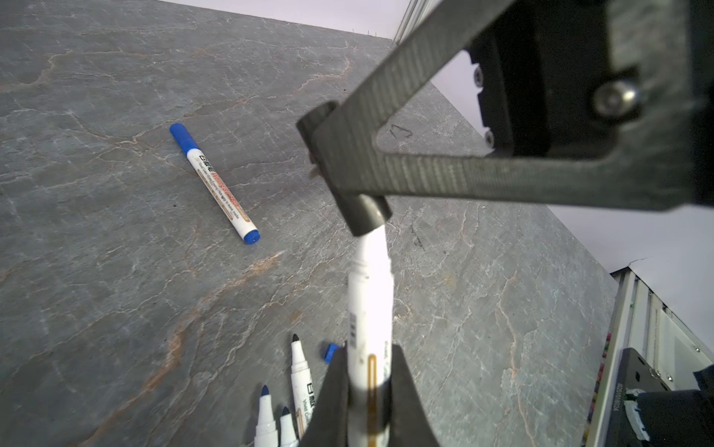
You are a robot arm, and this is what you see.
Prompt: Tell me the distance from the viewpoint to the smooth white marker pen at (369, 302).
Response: About 7.0 centimeters

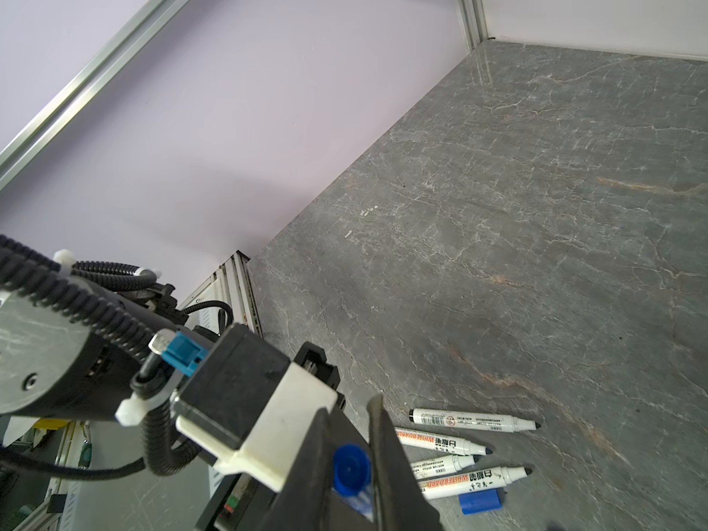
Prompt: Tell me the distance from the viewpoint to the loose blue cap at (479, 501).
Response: About 27.3 centimeters

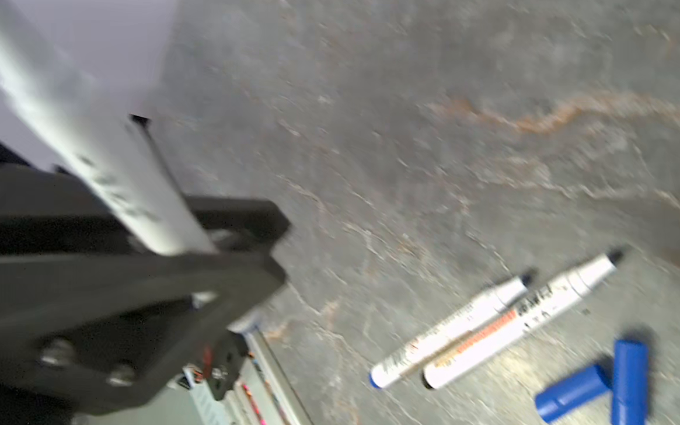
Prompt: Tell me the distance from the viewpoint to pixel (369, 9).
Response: About 29.0 centimeters

